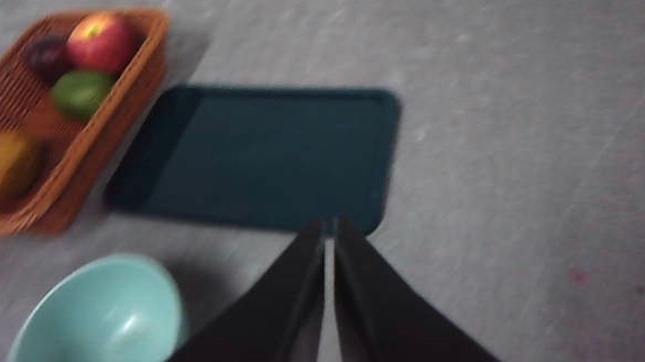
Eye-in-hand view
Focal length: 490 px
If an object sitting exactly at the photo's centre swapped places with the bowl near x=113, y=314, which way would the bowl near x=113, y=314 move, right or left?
right
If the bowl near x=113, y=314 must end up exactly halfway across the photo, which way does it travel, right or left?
right
